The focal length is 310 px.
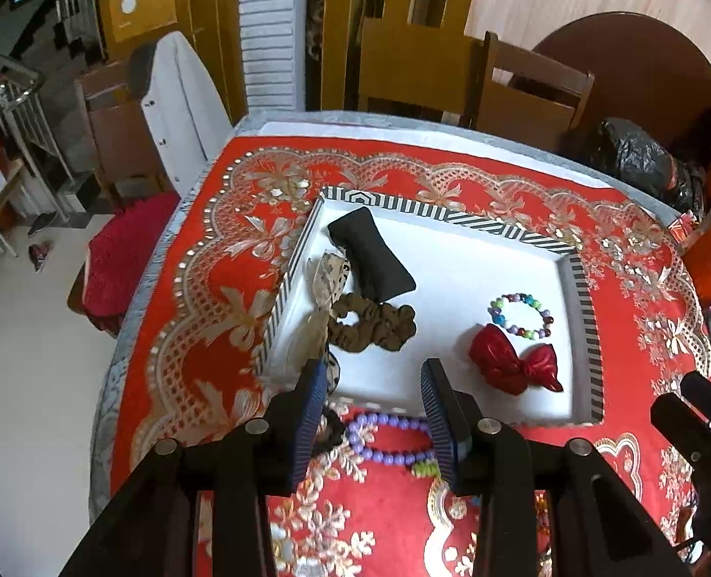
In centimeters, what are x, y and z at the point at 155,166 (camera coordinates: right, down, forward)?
(-61.1, -36.3, 74.7)

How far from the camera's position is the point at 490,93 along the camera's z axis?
0.699m

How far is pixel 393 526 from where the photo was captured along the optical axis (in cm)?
20.3

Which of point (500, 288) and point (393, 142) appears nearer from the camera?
point (500, 288)

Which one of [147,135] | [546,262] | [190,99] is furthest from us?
[147,135]

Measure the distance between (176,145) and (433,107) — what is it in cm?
77.4

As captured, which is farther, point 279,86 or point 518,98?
point 279,86

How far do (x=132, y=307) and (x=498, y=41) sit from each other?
0.975 m

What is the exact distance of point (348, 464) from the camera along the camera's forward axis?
0.231 meters

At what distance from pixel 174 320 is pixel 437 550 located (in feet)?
1.097

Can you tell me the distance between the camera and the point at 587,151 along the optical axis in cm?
68.7

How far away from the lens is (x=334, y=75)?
85.4 cm

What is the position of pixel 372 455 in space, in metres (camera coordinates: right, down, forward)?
(0.012, 0.138, 0.231)

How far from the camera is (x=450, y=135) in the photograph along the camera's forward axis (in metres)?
0.498

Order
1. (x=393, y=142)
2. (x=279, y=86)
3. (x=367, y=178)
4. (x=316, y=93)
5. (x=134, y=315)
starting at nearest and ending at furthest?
(x=134, y=315)
(x=367, y=178)
(x=393, y=142)
(x=279, y=86)
(x=316, y=93)

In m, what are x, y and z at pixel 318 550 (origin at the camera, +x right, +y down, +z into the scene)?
(-0.035, 0.215, 0.188)

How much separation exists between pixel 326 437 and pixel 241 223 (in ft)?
0.864

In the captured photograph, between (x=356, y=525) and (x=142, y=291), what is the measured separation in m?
0.329

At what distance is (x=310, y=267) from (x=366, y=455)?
181 millimetres

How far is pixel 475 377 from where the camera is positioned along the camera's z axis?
27.3 centimetres

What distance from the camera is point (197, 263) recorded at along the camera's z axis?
1.074ft

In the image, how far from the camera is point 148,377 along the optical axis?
0.833 feet

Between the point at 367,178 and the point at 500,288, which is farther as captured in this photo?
the point at 367,178
